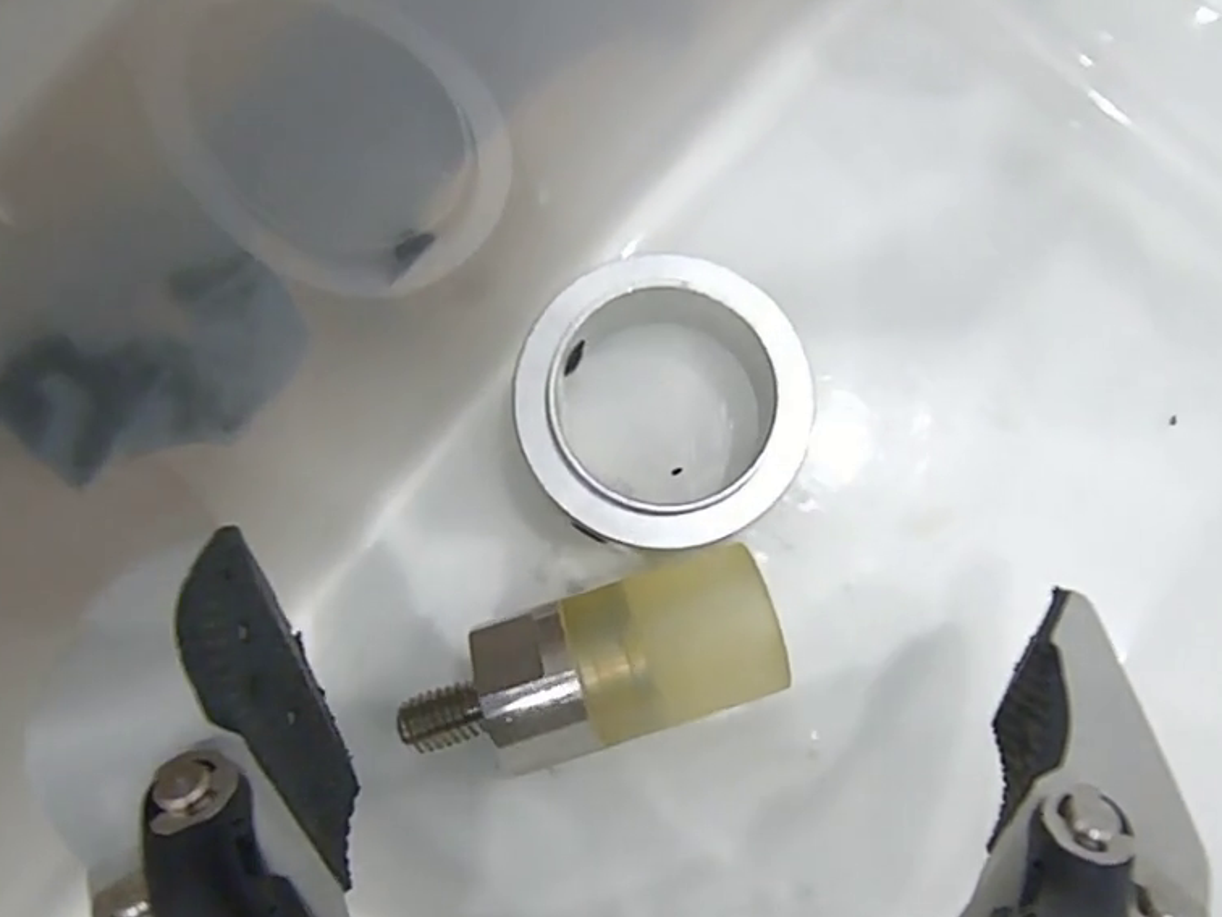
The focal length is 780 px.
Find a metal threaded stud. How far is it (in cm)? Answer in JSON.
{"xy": [626, 663], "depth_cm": 11.5}
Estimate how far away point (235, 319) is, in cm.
8.2
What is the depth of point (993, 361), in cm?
14.3
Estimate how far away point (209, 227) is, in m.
0.071
